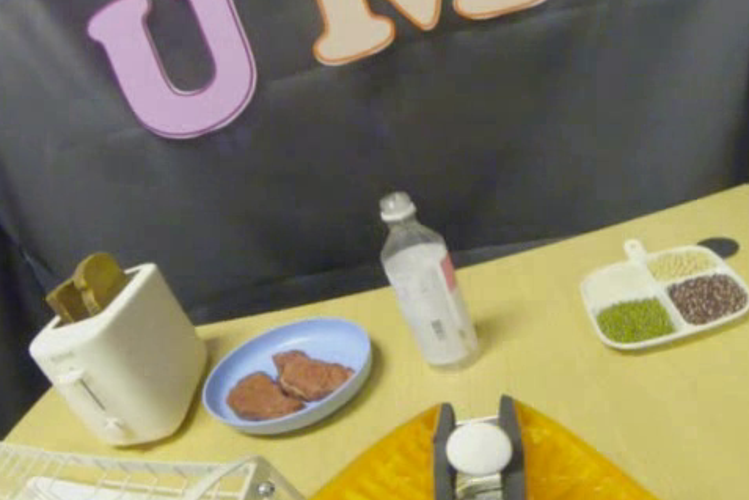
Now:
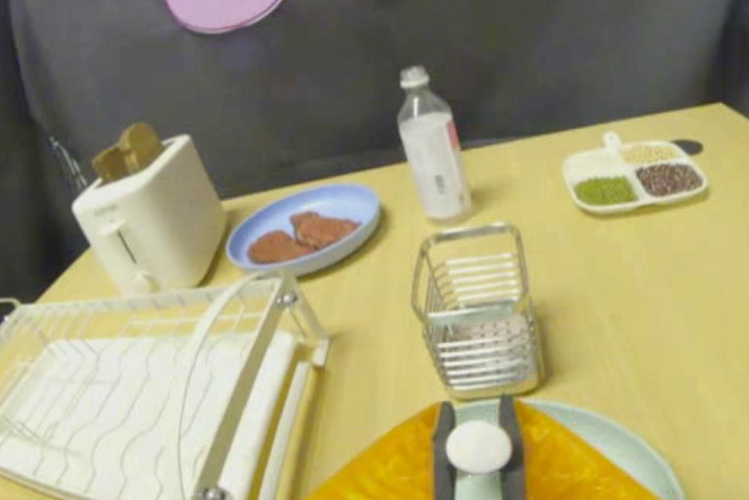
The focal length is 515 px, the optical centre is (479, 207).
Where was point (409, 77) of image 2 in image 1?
[390, 208]
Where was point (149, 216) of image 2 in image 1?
[112, 364]
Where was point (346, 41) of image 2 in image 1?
[327, 139]
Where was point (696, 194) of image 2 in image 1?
[741, 315]
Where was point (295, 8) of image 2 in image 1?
[267, 107]
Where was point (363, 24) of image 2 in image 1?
[345, 119]
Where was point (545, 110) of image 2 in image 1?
[555, 208]
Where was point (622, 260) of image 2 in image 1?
[666, 413]
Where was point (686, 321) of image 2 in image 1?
out of view
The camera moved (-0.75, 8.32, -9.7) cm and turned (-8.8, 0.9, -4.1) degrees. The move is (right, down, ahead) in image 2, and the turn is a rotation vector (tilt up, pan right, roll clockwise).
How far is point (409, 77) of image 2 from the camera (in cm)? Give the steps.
In image 1: (390, 208)
Lens distortion: too large to triangulate
Depth by eye ≈ 55.1 cm
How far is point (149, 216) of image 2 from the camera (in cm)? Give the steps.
In image 1: (112, 364)
Lens distortion: too large to triangulate
Depth by eye ≈ 53.2 cm
